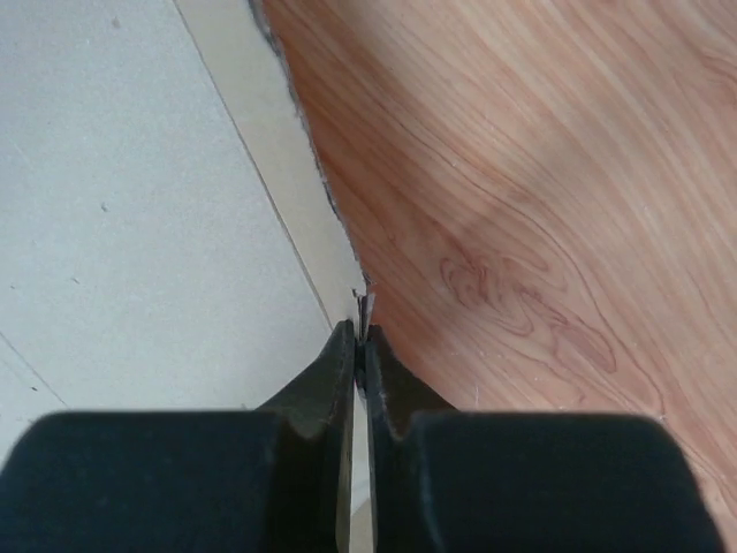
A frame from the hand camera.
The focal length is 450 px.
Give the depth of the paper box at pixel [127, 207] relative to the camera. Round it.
Roughly 17 centimeters from the viewpoint.
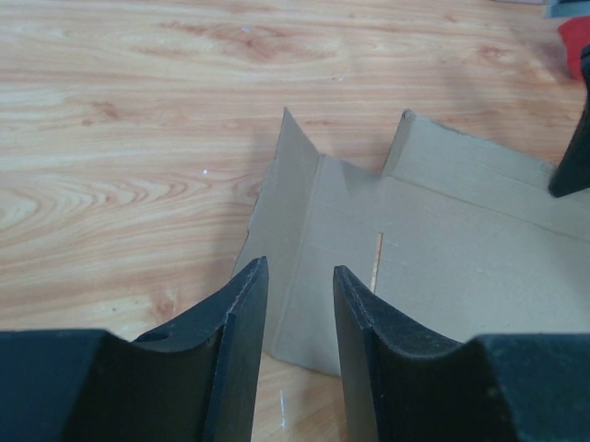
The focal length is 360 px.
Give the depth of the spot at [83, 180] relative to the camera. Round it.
Roughly 27 centimeters from the viewpoint.
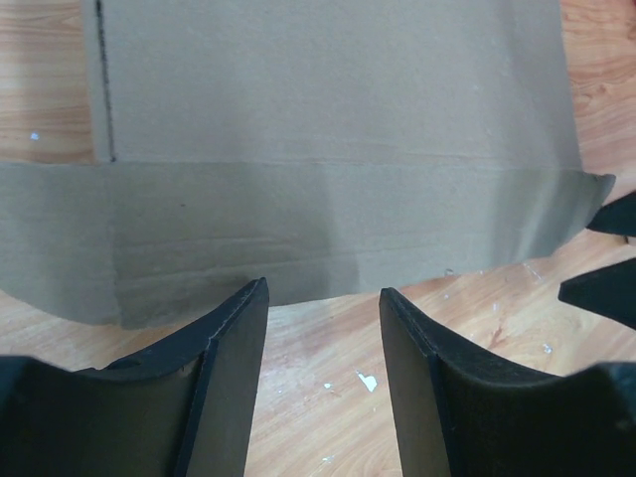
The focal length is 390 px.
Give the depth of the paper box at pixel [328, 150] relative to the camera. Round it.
Roughly 22 centimeters from the viewpoint.
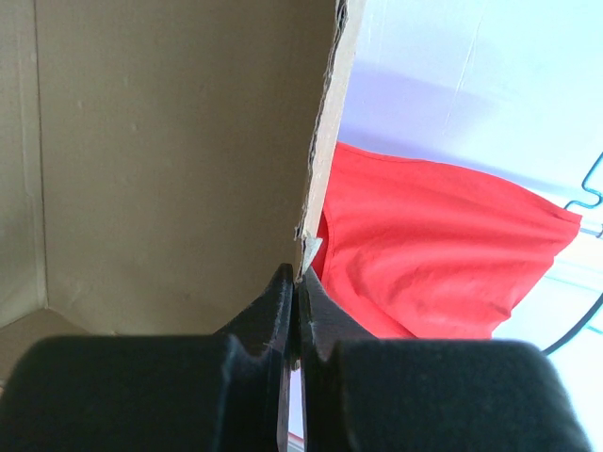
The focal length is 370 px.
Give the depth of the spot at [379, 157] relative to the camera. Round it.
Roughly 52 centimeters from the viewpoint.
